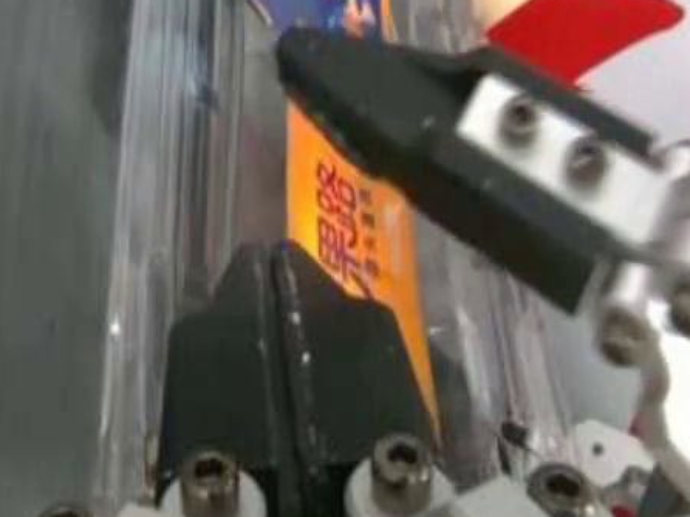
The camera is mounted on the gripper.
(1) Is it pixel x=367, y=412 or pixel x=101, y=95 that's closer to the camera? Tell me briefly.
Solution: The closer one is pixel x=367, y=412.
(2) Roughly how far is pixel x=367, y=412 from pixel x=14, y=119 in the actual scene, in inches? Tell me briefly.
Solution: About 3.2in apart.
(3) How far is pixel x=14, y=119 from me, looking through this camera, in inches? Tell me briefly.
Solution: Approximately 5.3in.
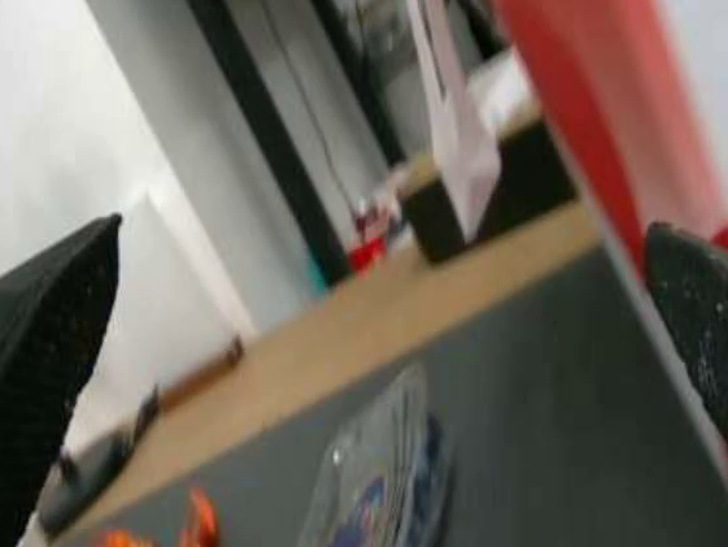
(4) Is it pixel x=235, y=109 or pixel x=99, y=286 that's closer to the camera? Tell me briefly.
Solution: The closer one is pixel x=99, y=286.
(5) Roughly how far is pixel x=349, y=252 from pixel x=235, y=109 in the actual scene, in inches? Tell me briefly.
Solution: About 11.1in apart.
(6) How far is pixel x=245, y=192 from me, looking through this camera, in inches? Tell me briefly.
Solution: Approximately 41.5in.
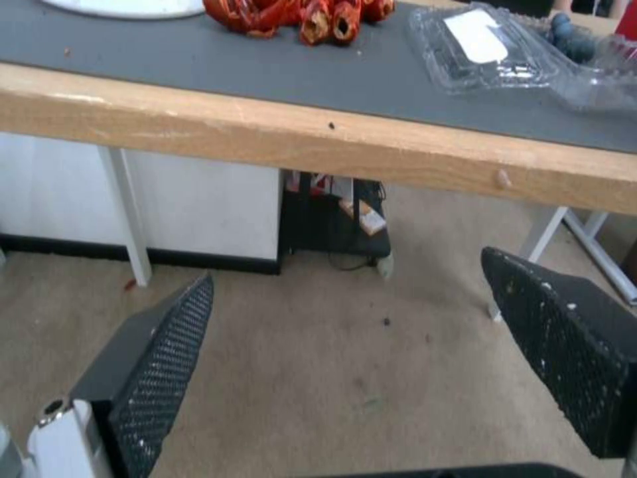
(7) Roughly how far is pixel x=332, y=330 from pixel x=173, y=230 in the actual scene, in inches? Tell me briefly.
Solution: About 22.9in apart.
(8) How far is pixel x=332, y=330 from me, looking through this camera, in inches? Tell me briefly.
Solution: Approximately 40.8in.
